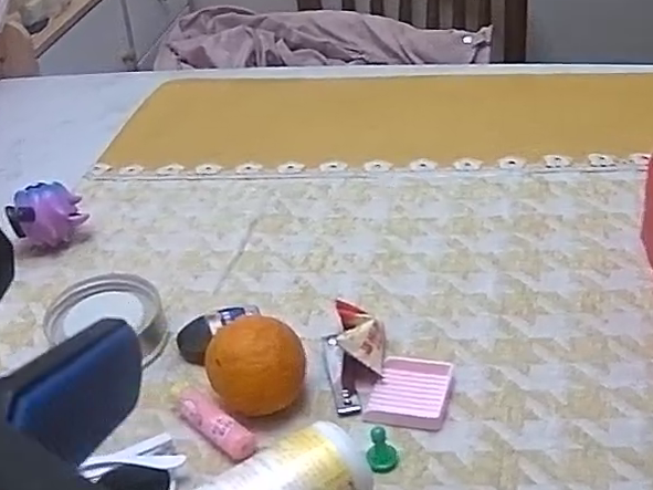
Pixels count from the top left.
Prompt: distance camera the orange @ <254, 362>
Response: Close to 40.1 centimeters.

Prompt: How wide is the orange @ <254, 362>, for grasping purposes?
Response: Somewhere near 5.2 centimeters.

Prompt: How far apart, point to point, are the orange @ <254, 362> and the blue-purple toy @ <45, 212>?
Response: Close to 24.3 centimeters.

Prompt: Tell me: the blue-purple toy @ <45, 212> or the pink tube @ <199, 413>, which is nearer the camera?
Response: Going with the pink tube.

